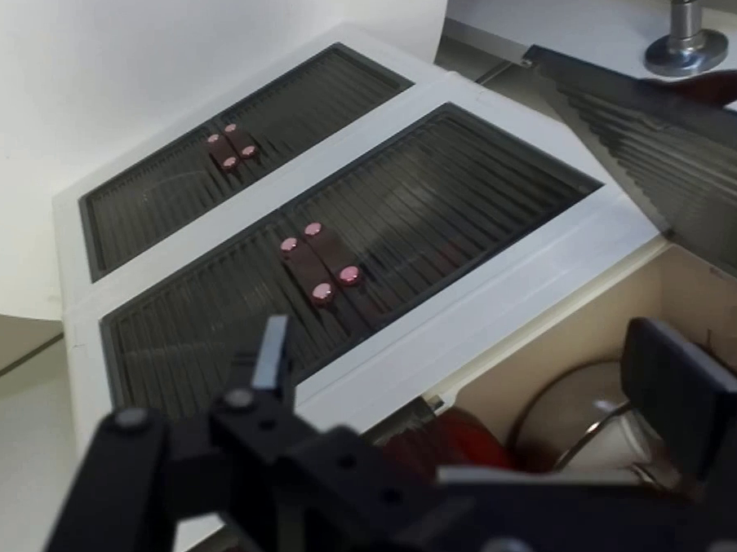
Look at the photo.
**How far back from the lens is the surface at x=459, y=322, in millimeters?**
Depth: 399 millimeters.

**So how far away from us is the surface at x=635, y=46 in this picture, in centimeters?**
It's about 83.5 centimeters away.

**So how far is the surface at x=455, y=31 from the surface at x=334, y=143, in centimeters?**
Around 60.5 centimeters.

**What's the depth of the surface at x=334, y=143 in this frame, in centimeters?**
Estimated at 60.3 centimeters.

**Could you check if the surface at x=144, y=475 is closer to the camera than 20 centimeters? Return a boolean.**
true

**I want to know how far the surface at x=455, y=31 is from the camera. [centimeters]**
Maybe 108.7 centimeters.

